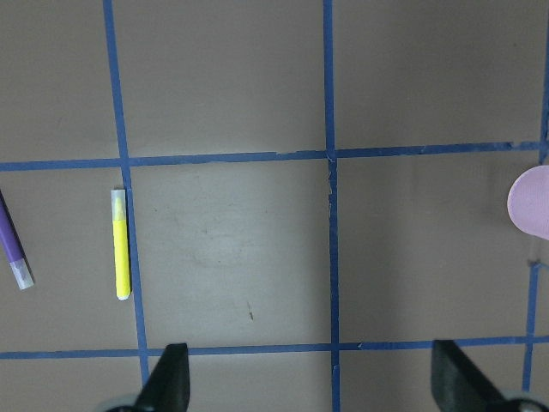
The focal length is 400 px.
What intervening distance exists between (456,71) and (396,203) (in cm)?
15.8

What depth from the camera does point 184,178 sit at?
0.47m

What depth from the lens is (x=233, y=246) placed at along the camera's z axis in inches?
19.04

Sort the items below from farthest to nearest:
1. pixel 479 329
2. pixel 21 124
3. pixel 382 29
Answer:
pixel 479 329
pixel 21 124
pixel 382 29

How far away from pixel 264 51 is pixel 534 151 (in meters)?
0.32

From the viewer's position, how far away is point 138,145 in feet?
1.51

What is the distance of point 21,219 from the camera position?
481 mm

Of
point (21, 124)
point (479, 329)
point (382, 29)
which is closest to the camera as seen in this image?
point (382, 29)

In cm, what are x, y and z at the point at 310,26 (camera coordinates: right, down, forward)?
(3.0, -19.1, 42.8)

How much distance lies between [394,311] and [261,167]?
24.1 cm

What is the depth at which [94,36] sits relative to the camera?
43.3 centimetres

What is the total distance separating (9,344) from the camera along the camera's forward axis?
20.37 inches

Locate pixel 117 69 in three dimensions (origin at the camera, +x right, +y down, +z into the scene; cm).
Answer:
(-18.0, -15.0, 44.1)

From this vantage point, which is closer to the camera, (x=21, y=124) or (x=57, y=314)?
(x=21, y=124)

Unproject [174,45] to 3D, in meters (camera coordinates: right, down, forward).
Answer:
(-0.116, -0.174, 0.435)

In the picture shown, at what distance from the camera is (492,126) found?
0.45 meters

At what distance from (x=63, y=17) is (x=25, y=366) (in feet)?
1.44

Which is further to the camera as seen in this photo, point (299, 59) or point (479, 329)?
point (479, 329)

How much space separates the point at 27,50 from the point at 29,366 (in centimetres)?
39.7

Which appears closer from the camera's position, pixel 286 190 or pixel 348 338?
pixel 286 190

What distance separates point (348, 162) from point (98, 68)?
0.975ft

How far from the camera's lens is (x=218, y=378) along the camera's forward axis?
523mm

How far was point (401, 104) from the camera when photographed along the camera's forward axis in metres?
0.44
